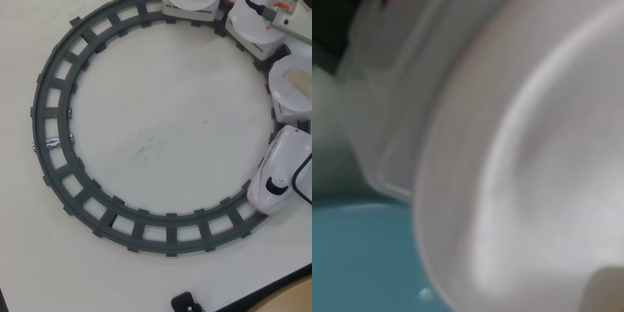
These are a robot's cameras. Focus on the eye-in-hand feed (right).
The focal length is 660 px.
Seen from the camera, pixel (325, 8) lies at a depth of 19.5 centimetres.
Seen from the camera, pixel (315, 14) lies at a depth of 19.5 centimetres.
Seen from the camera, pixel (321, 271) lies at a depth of 24.8 centimetres.
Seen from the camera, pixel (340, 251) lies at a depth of 24.7 centimetres.
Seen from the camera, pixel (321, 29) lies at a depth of 19.8 centimetres.
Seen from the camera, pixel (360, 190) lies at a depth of 24.3 centimetres.
